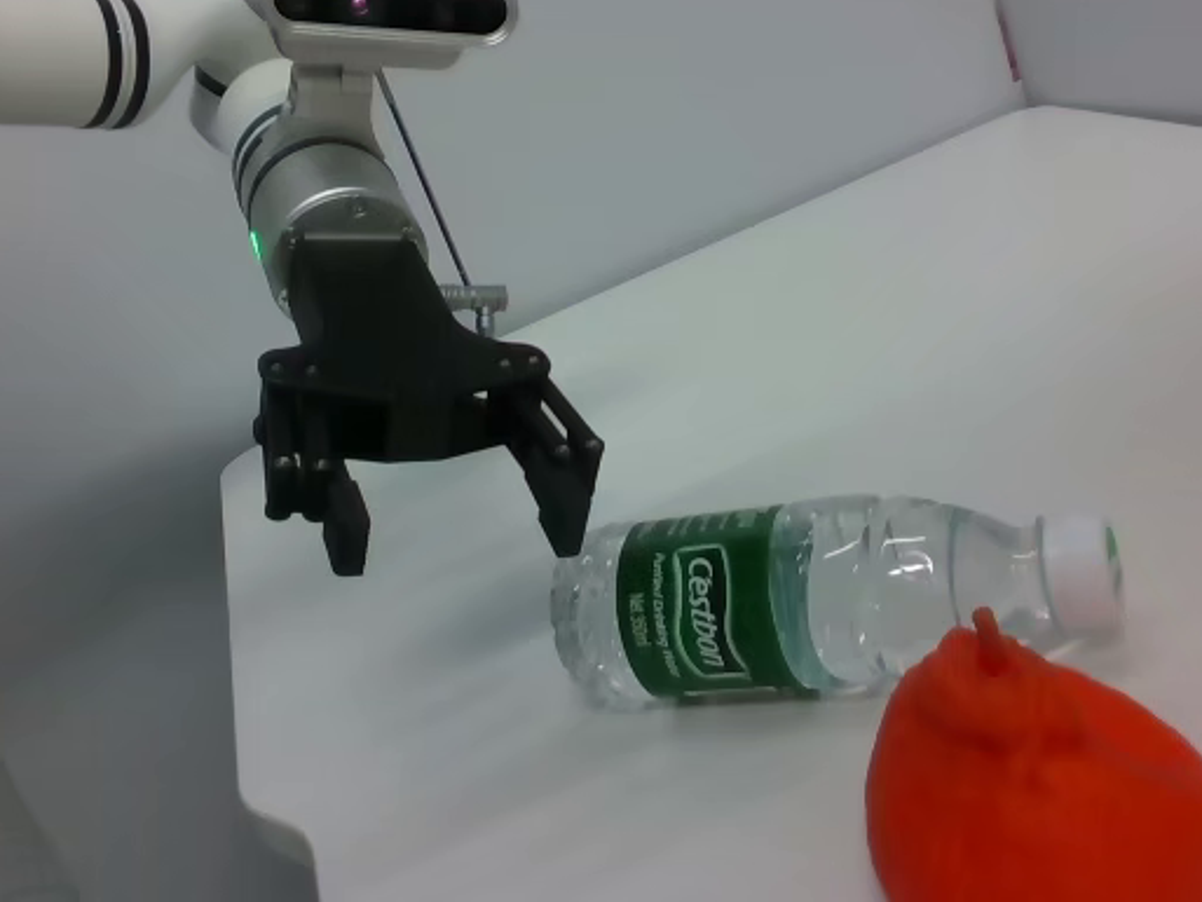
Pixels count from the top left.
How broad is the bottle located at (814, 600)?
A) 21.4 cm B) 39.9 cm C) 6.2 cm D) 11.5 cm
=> C
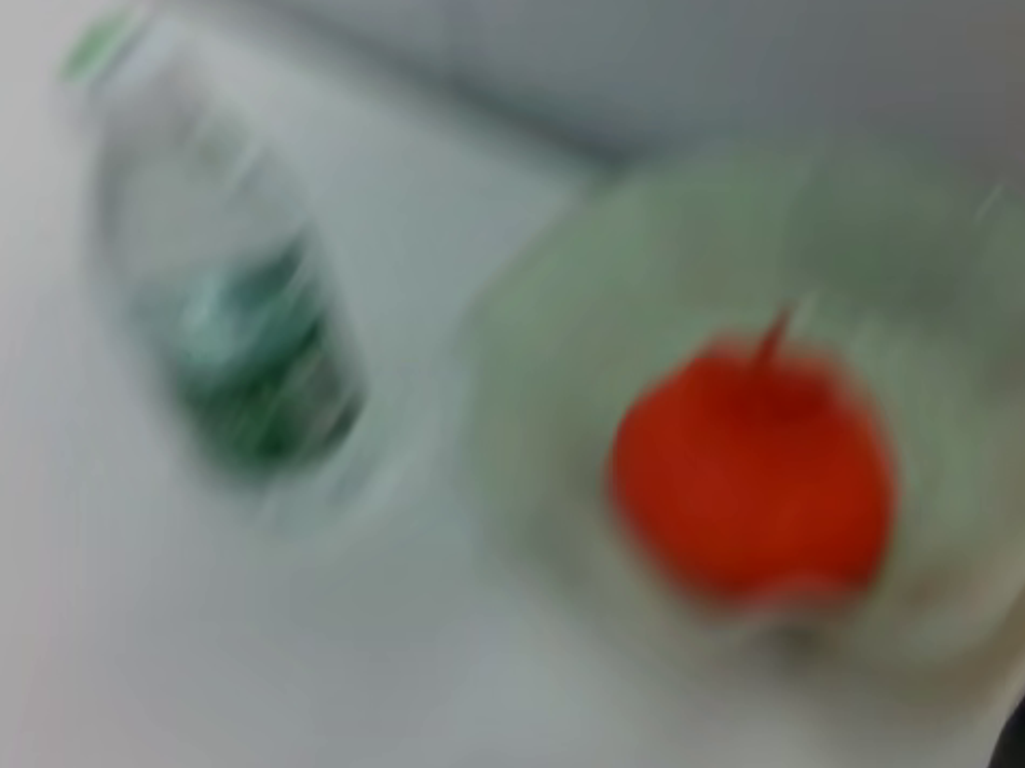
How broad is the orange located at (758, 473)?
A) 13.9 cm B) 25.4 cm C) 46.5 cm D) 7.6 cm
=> D
